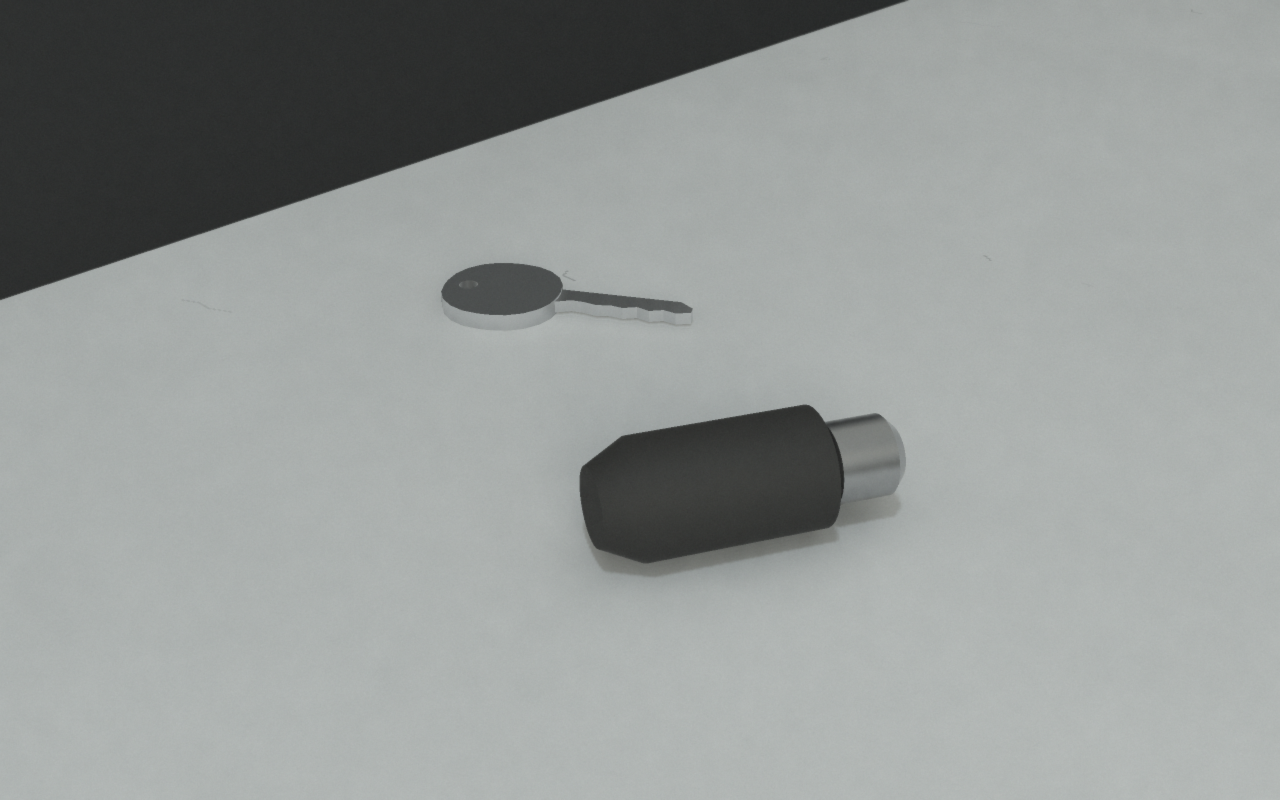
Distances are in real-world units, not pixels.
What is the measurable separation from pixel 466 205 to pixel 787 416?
15.2cm

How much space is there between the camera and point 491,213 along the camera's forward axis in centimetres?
36.4

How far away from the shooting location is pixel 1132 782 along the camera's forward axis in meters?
0.199

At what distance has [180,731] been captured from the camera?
0.208 meters

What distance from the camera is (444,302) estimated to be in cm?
31.6

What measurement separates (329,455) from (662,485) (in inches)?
2.79

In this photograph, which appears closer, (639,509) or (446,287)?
(639,509)

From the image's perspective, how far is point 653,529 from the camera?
230 mm

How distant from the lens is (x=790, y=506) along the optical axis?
0.236 meters

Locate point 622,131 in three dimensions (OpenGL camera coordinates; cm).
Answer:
(-0.5, 7.3, -41.3)

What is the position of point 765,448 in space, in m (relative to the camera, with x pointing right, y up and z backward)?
(0.019, -0.008, -0.235)

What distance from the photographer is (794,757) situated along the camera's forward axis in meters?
0.203

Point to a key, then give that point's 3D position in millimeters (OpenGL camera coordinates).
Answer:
(538, 299), at (-21, 21, -316)

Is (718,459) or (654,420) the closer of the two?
(718,459)

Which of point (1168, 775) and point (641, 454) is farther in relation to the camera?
point (641, 454)

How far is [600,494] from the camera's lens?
23.1 centimetres

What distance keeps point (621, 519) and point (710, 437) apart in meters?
0.019

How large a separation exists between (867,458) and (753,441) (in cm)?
2.0
